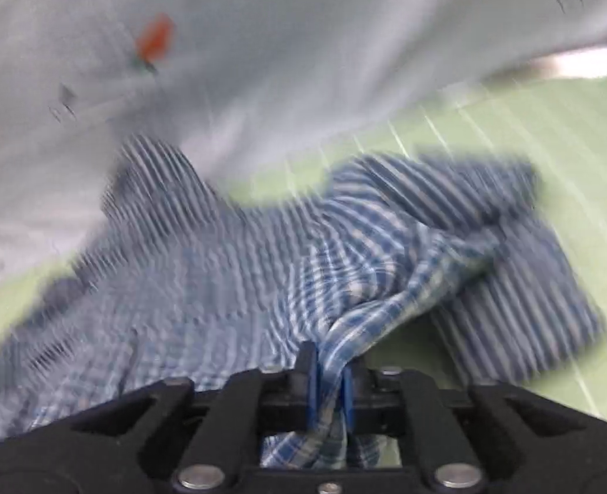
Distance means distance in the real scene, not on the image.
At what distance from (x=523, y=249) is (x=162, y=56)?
37.6 cm

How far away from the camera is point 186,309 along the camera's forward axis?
356 millimetres

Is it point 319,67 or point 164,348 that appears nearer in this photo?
point 164,348

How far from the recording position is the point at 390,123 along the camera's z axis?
1.498 ft

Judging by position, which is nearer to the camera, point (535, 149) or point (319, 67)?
point (535, 149)

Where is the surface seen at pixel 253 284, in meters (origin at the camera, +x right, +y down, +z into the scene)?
(-0.039, 0.029, 0.339)

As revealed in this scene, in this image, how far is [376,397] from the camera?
9.2cm

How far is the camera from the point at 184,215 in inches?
16.27

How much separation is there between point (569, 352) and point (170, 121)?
43.6 centimetres

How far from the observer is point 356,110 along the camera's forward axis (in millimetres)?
453

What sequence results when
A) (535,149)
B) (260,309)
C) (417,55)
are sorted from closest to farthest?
(260,309)
(535,149)
(417,55)

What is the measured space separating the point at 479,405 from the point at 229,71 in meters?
0.423

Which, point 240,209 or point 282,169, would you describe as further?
point 282,169

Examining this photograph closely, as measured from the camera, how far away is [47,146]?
0.460m

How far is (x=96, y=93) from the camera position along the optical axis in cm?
41.7

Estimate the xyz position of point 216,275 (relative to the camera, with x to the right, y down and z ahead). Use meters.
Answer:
(-0.074, 0.024, 0.368)

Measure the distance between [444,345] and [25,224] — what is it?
565mm

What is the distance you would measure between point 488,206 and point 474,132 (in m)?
0.188

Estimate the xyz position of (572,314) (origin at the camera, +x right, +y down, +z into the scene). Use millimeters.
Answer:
(153, 39, 215)

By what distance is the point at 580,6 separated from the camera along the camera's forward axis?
1.205 ft

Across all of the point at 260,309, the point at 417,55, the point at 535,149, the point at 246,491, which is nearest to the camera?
the point at 246,491

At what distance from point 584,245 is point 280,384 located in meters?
0.278

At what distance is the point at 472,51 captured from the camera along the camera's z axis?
0.413 m
